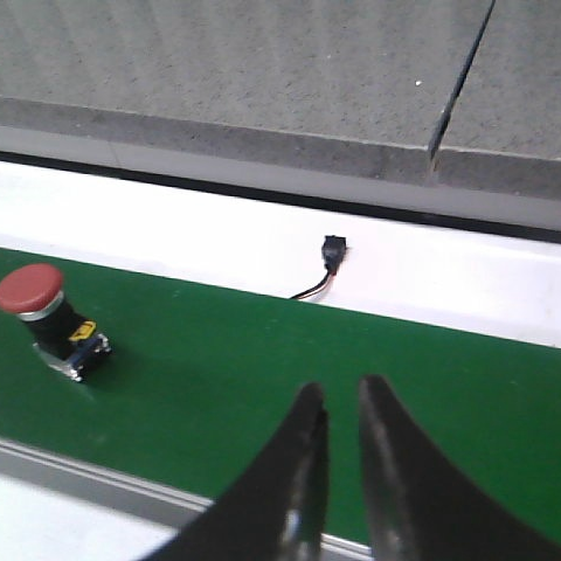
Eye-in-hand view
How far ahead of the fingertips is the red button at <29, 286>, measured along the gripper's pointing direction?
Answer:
8 inches
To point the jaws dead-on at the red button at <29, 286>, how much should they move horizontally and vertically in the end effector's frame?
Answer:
7 inches left; 2 inches down
